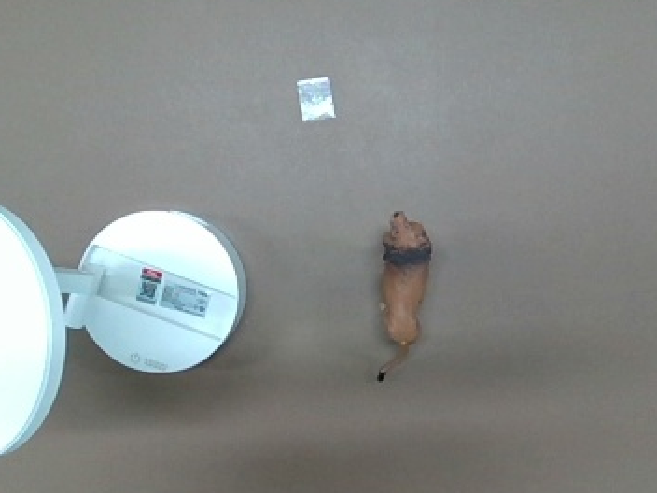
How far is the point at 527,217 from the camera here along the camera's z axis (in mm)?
541

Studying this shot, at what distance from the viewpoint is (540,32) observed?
534 millimetres

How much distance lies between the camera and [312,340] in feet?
1.801

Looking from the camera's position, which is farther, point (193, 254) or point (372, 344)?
point (372, 344)

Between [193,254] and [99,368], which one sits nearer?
[193,254]

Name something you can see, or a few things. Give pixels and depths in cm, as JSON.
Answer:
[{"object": "small white scrap", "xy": [316, 99], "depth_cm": 54.0}, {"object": "lion statue", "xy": [404, 286], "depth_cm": 48.7}]

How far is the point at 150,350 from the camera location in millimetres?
515

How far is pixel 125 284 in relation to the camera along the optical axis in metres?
0.523

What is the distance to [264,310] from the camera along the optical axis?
54.9 cm

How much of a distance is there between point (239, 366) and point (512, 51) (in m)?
0.309

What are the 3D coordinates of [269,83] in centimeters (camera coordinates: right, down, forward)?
(-4.3, -11.8, 54.1)

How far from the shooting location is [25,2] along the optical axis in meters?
0.542

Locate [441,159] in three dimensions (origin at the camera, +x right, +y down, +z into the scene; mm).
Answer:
(83, -63, 541)

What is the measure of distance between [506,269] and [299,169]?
17.2 cm

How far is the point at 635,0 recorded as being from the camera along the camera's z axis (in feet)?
1.744

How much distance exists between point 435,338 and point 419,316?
0.071 feet

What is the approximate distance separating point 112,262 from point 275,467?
0.199 metres
